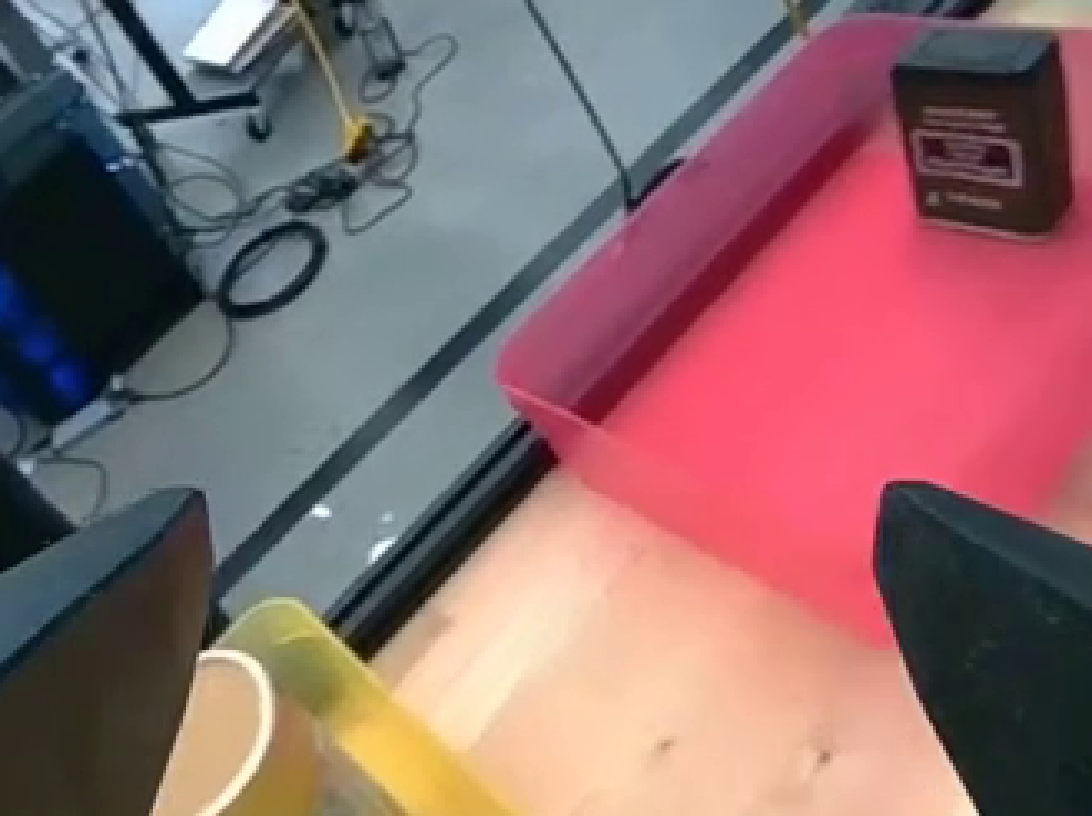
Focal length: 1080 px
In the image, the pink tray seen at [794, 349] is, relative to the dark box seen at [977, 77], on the left.
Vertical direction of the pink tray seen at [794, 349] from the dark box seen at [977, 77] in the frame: down
